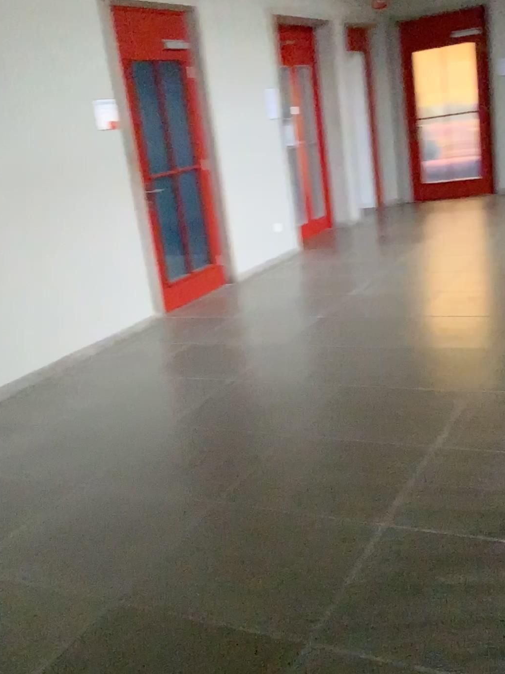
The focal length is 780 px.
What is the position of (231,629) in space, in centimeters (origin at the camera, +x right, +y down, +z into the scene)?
(-6, 86, 229)

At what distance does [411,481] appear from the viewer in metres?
3.03

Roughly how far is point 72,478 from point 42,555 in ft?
2.18

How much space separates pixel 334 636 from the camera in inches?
86.6

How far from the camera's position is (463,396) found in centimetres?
380

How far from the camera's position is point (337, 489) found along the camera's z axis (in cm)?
306

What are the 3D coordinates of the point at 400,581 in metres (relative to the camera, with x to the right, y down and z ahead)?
(0.45, 0.75, 2.41)

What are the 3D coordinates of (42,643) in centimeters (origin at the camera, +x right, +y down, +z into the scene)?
(-63, 92, 233)

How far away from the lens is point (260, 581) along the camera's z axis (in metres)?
2.51

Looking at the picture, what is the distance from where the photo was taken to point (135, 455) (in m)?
3.63

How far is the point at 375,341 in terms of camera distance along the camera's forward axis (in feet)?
16.0

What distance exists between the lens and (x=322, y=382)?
4280mm

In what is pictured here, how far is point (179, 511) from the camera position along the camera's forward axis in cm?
304
